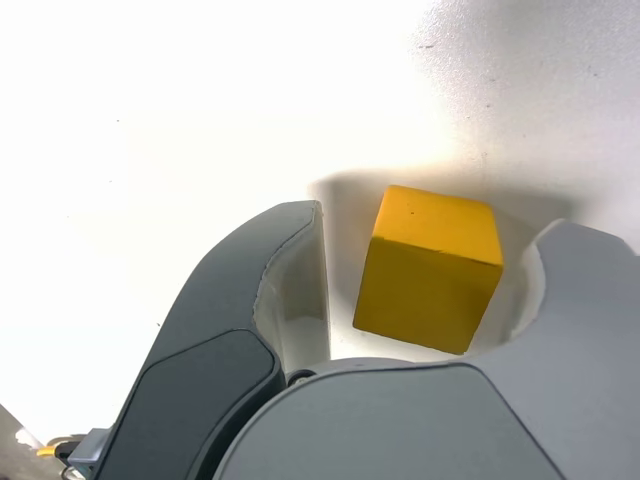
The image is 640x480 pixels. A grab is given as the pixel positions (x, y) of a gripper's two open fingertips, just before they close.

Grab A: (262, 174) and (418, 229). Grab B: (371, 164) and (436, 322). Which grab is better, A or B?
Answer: B

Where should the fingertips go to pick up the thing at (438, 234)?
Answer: [[346, 232], [507, 270]]

